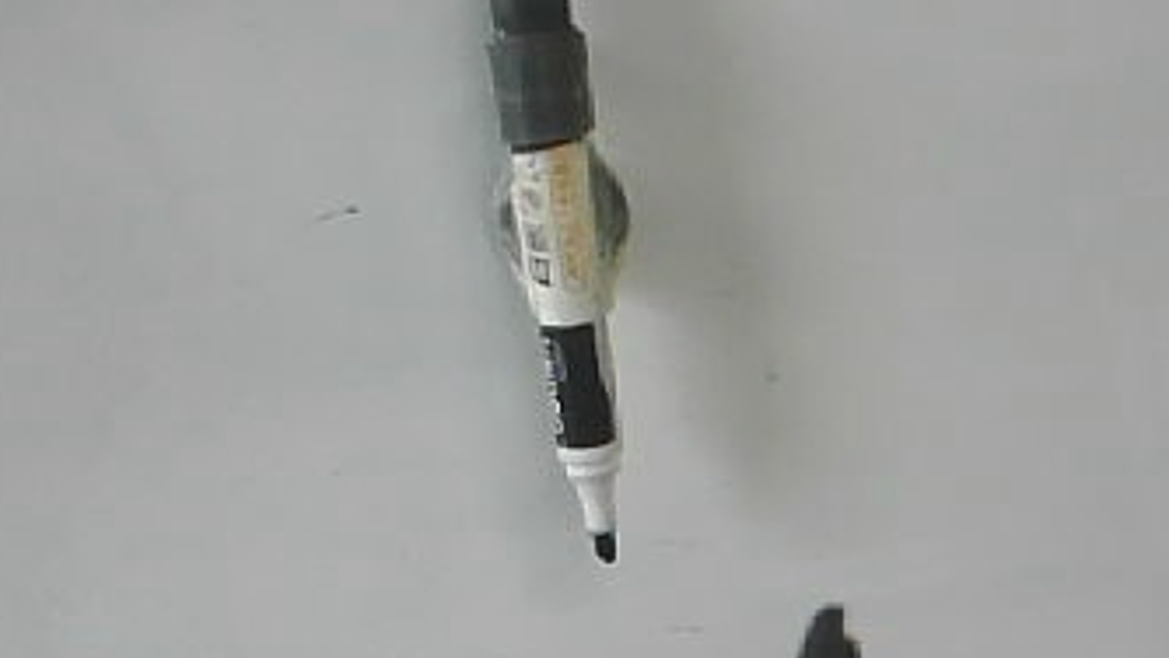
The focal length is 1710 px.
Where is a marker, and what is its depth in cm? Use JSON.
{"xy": [565, 204], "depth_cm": 35.9}
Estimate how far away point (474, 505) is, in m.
0.410
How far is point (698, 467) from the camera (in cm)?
41.4
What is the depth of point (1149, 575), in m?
0.443
